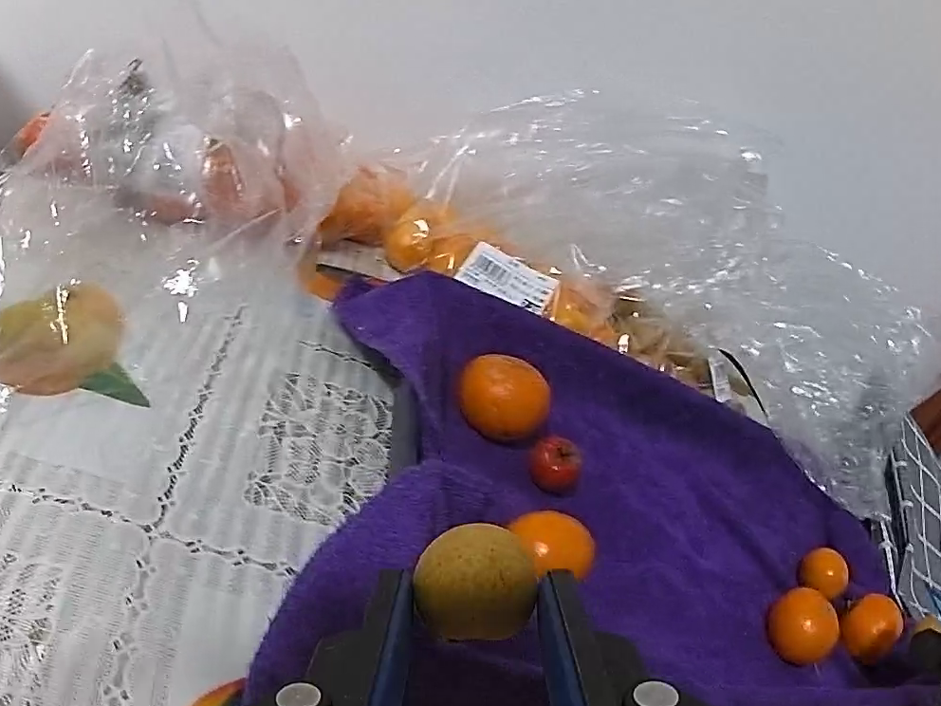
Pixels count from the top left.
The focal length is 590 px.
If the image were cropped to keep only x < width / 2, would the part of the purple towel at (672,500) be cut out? Yes
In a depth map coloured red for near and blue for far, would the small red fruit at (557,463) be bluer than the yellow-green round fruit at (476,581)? Yes
